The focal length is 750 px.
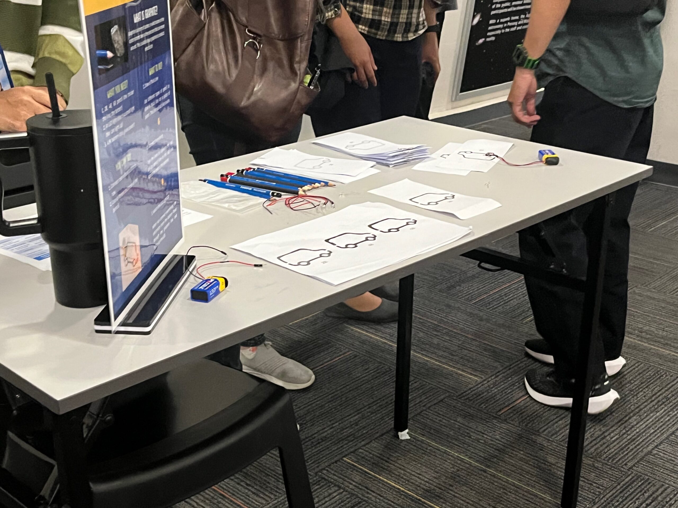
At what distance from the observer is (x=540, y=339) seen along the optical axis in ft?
7.40

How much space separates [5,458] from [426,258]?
0.64 metres

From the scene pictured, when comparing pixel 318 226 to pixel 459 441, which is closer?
pixel 318 226

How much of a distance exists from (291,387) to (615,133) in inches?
41.9

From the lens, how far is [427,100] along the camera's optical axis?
285cm

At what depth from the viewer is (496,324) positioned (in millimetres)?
2422

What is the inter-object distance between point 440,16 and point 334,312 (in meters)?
1.10

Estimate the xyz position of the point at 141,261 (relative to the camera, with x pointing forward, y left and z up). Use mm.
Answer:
(909, 241, -9)

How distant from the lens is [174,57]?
178 cm

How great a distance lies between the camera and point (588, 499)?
1.65m

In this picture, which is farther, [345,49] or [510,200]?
[345,49]

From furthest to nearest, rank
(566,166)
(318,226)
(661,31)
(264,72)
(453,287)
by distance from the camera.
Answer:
1. (661,31)
2. (453,287)
3. (264,72)
4. (566,166)
5. (318,226)

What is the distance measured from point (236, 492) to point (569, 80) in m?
1.24

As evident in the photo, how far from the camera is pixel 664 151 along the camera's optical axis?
12.4ft

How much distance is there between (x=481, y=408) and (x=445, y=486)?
34 centimetres

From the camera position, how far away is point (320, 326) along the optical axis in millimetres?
2396

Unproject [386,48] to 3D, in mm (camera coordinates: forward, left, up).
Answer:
(2246, -144, 619)

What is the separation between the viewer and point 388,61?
2.27 meters

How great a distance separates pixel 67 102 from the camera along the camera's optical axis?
1.49 meters

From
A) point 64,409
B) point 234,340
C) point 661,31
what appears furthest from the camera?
point 661,31

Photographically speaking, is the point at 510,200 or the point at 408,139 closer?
the point at 510,200

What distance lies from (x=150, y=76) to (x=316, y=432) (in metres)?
1.17

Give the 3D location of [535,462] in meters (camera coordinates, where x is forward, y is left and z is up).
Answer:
(1.77, -0.47, -0.50)
